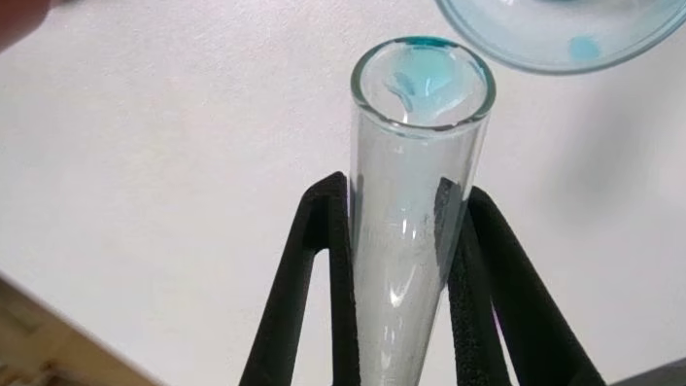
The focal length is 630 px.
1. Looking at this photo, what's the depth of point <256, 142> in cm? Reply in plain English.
Depth: 32.4 centimeters.
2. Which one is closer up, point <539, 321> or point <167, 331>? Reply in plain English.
Point <539, 321> is closer.
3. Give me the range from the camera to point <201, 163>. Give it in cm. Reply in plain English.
The depth is 34.4 centimeters.
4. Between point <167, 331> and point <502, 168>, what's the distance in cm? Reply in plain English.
I'd say 27.9 centimeters.
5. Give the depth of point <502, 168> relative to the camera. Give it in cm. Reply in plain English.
29.2 centimeters from the camera.
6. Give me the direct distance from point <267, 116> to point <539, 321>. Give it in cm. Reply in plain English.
The distance is about 23.5 centimeters.
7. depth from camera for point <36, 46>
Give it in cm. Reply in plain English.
Maybe 32.8 centimeters.
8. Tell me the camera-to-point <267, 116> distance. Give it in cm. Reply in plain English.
That's 31.2 centimeters.
